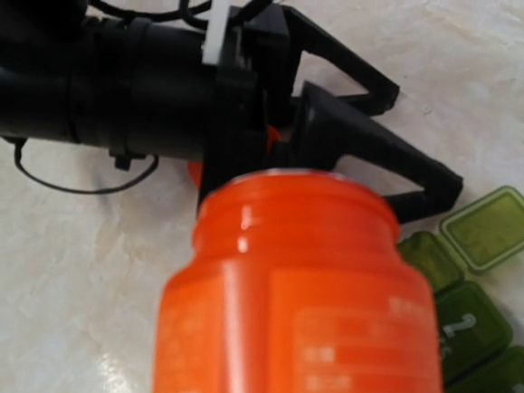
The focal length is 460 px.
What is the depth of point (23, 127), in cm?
17.2
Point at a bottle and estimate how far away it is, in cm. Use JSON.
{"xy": [299, 321], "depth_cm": 6.0}
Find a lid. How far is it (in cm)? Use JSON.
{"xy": [475, 332], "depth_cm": 14.9}
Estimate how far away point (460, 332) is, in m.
0.151
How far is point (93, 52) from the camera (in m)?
0.164
